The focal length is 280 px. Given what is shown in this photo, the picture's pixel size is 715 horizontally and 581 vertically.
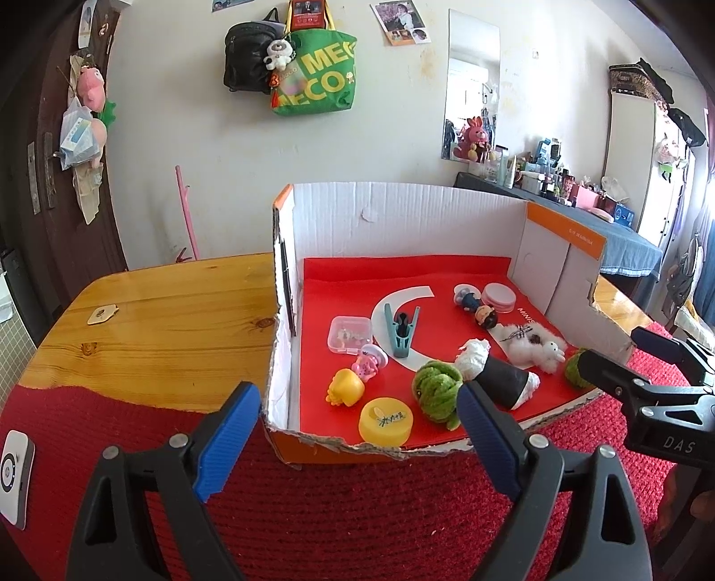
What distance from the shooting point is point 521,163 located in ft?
3.401

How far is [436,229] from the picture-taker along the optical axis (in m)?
0.281

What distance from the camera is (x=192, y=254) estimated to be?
119.1 cm

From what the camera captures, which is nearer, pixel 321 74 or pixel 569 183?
pixel 321 74

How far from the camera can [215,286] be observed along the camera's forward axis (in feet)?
0.970

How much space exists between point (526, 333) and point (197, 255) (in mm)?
1320

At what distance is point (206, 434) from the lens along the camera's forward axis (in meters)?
0.069

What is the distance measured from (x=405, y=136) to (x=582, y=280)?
1128 mm

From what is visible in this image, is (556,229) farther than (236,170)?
No

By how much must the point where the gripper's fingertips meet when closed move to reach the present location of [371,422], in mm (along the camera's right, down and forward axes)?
(8, 25, 5)

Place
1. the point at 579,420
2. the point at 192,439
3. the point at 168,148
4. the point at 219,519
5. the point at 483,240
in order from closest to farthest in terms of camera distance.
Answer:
the point at 192,439, the point at 219,519, the point at 579,420, the point at 483,240, the point at 168,148

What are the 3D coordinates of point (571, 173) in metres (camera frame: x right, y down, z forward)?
(1.336, -0.845, 1.162)

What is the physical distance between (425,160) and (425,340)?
1.181 metres

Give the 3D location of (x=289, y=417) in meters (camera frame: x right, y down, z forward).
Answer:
(-0.042, 0.067, 0.156)

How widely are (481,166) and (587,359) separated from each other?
4.038 feet

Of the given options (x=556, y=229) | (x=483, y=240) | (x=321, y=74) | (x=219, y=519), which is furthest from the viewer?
(x=321, y=74)

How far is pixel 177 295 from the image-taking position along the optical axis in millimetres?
278

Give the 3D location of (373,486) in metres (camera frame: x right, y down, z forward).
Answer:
(0.008, 0.095, 0.124)

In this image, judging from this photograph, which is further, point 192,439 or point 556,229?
point 556,229

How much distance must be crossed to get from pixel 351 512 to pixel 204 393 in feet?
0.428

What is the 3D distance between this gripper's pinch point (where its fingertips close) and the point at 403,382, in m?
0.064

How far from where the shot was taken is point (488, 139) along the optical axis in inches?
41.11

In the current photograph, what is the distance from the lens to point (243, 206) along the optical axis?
1128 millimetres

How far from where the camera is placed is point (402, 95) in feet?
3.042

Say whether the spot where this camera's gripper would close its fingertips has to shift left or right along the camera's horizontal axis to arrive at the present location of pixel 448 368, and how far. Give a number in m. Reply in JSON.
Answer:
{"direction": "right", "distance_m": 0.054}

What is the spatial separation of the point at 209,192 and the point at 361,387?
1.274 meters

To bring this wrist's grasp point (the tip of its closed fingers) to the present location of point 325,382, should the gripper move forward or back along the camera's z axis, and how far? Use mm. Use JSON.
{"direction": "forward", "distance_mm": 51}
